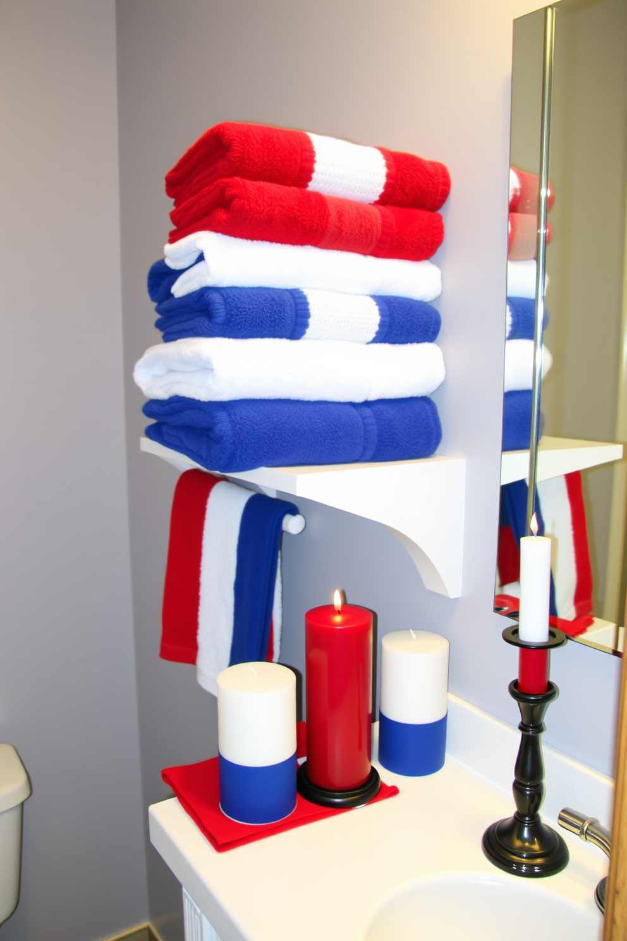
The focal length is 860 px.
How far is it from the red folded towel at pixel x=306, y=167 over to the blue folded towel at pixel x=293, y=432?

277 mm

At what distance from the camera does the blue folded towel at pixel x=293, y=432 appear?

916 mm

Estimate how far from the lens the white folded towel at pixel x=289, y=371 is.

913 mm

